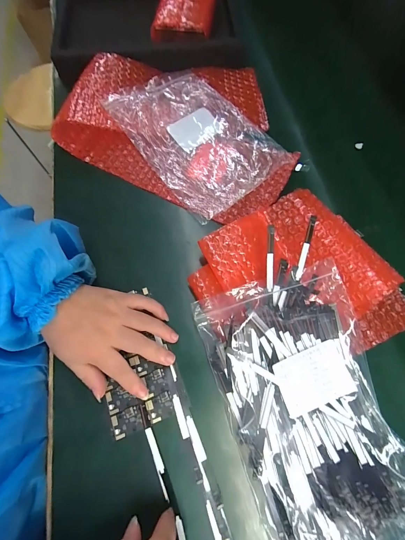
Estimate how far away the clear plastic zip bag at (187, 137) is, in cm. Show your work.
Endpoints: (112, 95), (225, 221)
Real span ≈ 23.8 cm
Span in the image = √((225 − 112)² + (221 − 95)²) = 169 px
Focal length ≈ 260 px
Depth = focal length × real span ÷ span in the image = 260 × 23.8 ÷ 169 = 36.6 cm
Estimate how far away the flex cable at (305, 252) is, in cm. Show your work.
Endpoints: (314, 215), (297, 281)
Real span ≈ 6.9 cm
Span in the image = √((314 − 297)² + (281 − 215)²) = 68 px
Depth = focal length × real span ÷ span in the image = 260 × 6.9 ÷ 68 = 26.4 cm
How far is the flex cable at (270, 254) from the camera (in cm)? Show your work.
Endpoints: (270, 225), (269, 292)
Real span ≈ 6.6 cm
Span in the image = √((270 − 269)² + (292 − 225)²) = 67 px
Depth = focal length × real span ÷ span in the image = 260 × 6.6 ÷ 67 = 25.6 cm
